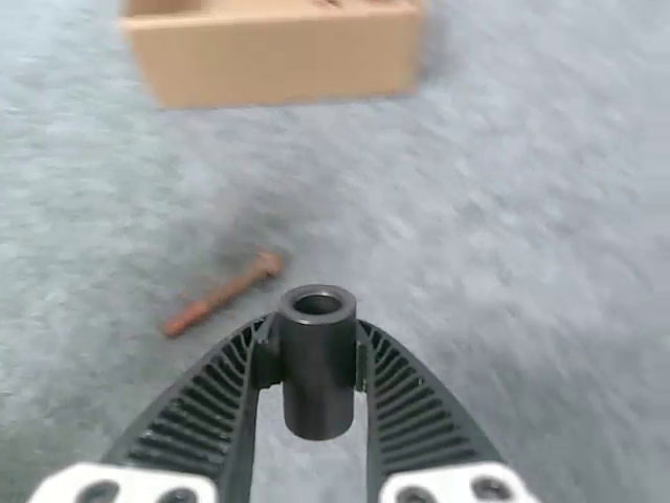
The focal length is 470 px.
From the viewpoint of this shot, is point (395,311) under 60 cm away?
Yes.

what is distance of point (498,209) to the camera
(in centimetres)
29.5 cm.

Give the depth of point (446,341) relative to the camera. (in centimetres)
25.4 cm.

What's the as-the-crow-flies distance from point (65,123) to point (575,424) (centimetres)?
37.6 cm.

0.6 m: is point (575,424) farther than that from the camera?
No.

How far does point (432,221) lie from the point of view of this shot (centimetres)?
29.2 cm.

